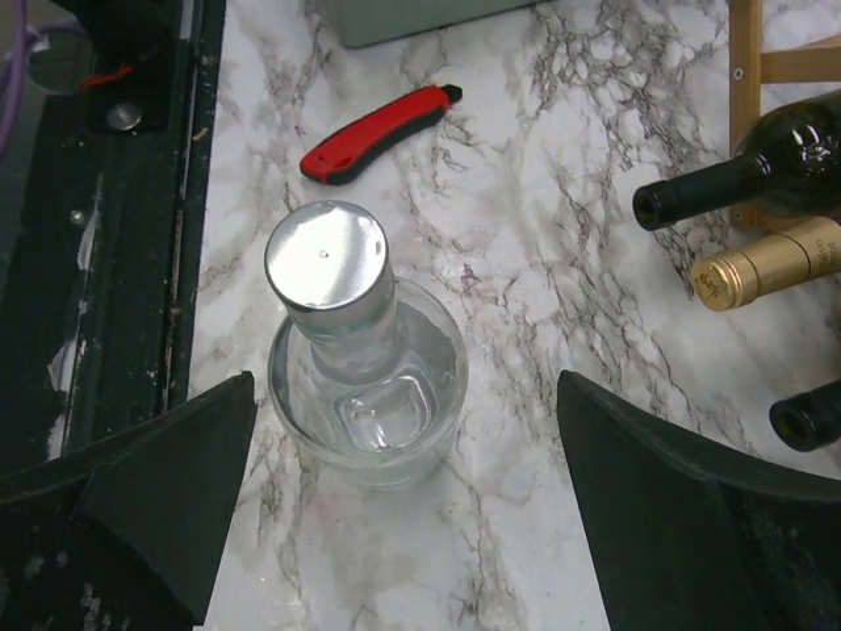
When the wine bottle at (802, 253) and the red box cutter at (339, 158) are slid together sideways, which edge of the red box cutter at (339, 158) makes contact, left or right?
Right

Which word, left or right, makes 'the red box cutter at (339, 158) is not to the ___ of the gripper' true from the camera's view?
Right

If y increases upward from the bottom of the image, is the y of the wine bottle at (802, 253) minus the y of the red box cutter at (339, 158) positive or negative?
Negative

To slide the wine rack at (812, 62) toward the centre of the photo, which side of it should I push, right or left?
Right

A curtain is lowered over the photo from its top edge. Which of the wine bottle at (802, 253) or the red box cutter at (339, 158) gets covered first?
The red box cutter

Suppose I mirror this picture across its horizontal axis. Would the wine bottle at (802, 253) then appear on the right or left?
Right

